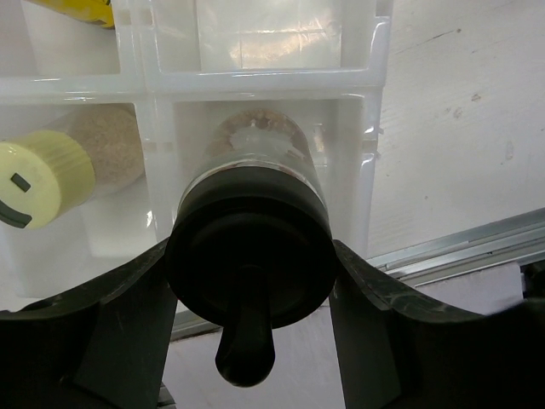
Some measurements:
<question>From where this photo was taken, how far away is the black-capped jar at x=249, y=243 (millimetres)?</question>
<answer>Close to 112 mm.</answer>
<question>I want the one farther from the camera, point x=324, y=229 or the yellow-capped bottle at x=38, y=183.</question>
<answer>The yellow-capped bottle at x=38, y=183, it's more distant.</answer>
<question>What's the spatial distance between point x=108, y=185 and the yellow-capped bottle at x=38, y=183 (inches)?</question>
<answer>About 1.9 in apart.</answer>
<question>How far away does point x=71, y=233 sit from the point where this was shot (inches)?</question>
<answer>I'd say 11.0 in.</answer>
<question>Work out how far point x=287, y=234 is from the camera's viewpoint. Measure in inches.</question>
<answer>It's 4.4 in away.</answer>
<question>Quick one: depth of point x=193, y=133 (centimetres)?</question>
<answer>The depth is 20.5 cm.</answer>
